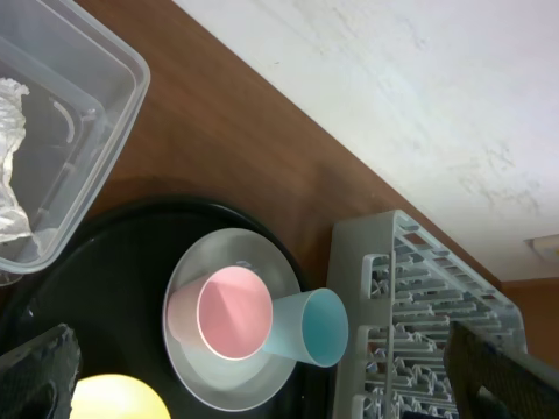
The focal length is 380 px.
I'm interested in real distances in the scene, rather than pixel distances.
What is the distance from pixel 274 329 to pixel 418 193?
19.44 inches

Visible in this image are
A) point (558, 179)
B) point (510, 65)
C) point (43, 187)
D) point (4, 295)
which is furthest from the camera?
point (558, 179)

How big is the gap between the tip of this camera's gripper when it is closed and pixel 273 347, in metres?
0.333

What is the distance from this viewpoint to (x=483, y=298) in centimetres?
74.6

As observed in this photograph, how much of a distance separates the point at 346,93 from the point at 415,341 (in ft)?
1.353

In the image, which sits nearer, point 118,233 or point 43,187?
point 43,187

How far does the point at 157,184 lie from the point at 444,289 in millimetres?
550

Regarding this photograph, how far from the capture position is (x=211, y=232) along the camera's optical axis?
40.8 cm

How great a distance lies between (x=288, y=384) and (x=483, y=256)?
2.363 ft

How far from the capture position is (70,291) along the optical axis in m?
0.312

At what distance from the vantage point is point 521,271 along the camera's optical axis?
0.998m

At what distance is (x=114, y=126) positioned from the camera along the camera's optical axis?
29.5cm

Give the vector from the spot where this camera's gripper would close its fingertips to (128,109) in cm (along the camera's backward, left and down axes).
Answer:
(-18.6, 10.9, -10.9)

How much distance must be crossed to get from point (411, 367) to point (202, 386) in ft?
1.212

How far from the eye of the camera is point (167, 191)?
0.405 m

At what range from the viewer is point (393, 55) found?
0.501 metres

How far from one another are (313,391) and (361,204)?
0.328 meters

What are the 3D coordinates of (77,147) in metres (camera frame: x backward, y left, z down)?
(-0.341, 0.187, -0.058)

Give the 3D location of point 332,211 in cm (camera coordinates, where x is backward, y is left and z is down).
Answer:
(-60.9, -8.4, 0.3)

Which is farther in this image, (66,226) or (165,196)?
(165,196)

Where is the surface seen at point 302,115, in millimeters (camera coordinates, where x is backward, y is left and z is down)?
(-612, -36, -151)

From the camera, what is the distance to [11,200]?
0.283m

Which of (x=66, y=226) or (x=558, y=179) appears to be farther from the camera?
(x=558, y=179)

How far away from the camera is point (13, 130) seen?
0.274m

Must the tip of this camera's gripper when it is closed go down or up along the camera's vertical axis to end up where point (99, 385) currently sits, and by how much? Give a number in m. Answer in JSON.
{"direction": "down", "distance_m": 0.097}

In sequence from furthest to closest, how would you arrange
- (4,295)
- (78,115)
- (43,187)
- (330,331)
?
(330,331), (78,115), (43,187), (4,295)

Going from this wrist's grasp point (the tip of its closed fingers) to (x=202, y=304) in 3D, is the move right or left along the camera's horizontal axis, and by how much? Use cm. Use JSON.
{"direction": "left", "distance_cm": 6.3}
